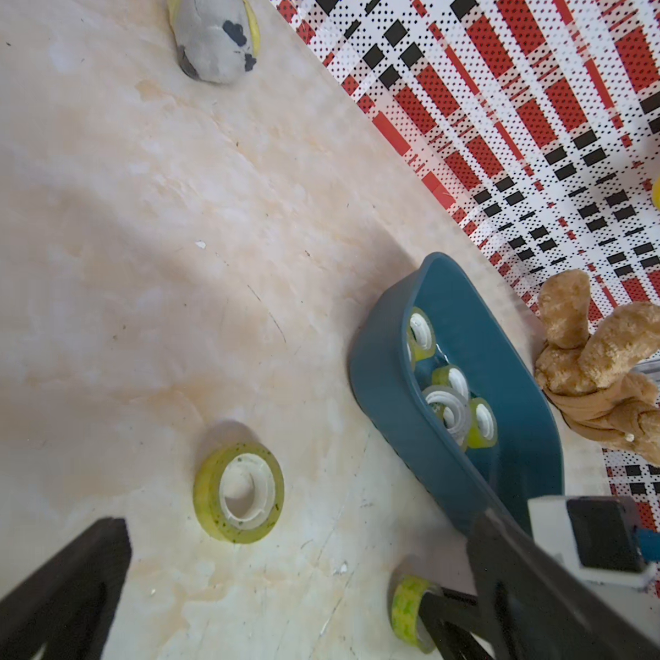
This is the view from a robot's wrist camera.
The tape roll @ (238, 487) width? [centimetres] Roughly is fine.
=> 5 centimetres
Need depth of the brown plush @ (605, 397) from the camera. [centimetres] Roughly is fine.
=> 52 centimetres
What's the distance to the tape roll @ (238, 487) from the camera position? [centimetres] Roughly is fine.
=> 21 centimetres
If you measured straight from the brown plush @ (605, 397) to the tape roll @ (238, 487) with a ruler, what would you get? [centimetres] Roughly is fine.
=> 56 centimetres
